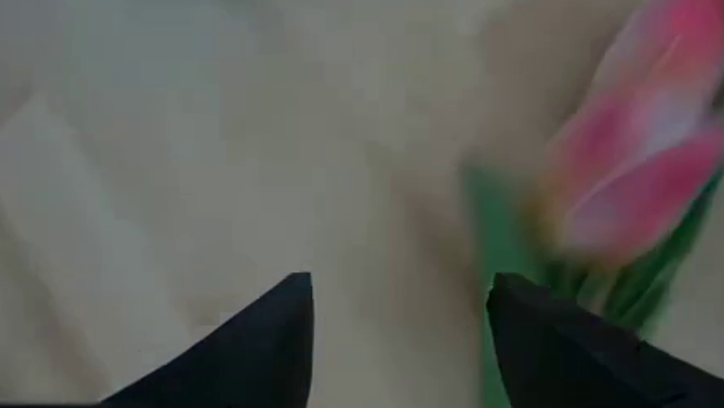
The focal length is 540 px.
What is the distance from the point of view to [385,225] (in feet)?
0.579

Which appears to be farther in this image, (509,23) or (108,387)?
(108,387)

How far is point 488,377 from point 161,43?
0.528ft

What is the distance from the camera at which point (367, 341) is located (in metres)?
0.177

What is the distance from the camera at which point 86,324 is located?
19.5 cm

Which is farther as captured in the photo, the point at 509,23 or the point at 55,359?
the point at 55,359

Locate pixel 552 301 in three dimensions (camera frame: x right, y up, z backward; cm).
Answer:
(3.2, -1.6, -9.0)

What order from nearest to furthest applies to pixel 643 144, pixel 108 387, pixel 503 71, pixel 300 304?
pixel 300 304 < pixel 643 144 < pixel 503 71 < pixel 108 387

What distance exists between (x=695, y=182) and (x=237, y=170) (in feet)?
0.450

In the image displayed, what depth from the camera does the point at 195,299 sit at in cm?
18.8

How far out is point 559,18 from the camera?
0.552 feet

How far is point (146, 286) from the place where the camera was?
19.1 cm

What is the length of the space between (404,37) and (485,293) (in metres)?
0.087

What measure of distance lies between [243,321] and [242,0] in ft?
0.466

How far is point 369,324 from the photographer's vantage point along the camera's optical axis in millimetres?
177

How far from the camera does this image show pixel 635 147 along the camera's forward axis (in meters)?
0.132

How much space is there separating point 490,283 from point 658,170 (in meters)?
0.059

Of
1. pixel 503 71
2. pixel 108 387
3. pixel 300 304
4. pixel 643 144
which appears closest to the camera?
pixel 300 304

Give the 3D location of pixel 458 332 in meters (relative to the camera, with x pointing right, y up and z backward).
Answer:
(0.031, -0.041, -0.172)

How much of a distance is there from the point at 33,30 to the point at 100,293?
103mm

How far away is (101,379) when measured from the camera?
0.634 ft

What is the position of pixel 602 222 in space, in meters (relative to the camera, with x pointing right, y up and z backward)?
(0.061, -0.005, -0.137)

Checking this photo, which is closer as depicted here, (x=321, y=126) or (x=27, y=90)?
(x=321, y=126)
